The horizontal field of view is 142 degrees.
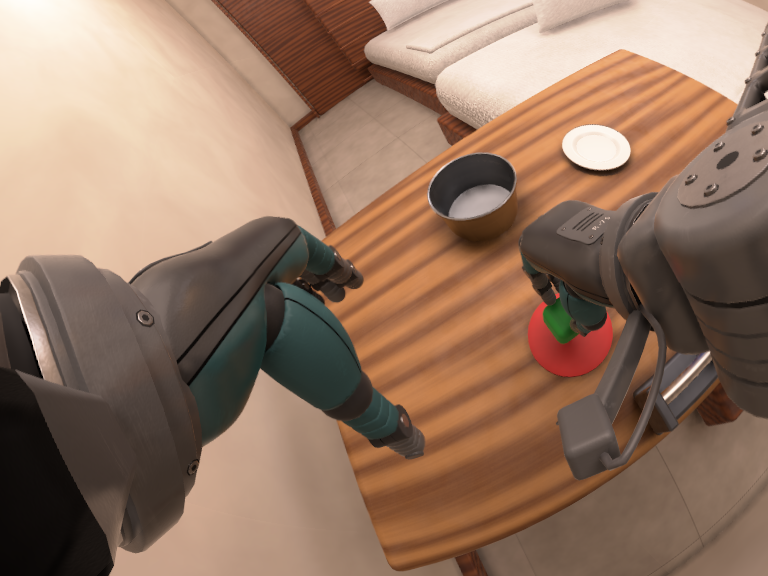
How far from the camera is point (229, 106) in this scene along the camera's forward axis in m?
1.596

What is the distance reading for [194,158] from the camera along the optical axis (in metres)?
0.885

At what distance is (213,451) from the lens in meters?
0.403

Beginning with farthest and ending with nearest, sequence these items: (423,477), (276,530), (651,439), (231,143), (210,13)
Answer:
(210,13), (231,143), (276,530), (423,477), (651,439)

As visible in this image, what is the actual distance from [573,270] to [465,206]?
34.1 cm

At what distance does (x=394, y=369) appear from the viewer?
408 mm

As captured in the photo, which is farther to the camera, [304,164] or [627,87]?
[304,164]

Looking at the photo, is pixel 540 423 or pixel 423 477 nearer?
pixel 540 423

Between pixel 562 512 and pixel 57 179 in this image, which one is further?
pixel 562 512

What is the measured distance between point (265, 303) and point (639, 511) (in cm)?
121.2

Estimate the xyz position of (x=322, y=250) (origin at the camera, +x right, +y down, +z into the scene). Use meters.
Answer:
(-0.032, -0.019, 0.158)

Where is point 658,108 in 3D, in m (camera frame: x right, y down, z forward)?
(0.513, -0.335, 0.347)

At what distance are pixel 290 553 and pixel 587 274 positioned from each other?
574 millimetres

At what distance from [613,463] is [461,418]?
29.0 cm

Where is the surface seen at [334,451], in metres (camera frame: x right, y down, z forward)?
(-0.120, 0.397, 0.677)

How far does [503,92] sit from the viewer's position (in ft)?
3.135

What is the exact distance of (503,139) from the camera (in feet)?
1.642

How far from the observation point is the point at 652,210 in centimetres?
8.2

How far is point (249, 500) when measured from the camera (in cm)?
39.3

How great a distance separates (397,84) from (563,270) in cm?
264.3

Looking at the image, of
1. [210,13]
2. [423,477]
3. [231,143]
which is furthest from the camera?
[210,13]

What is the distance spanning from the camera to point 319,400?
0.099m

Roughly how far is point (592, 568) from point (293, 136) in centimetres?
391.9
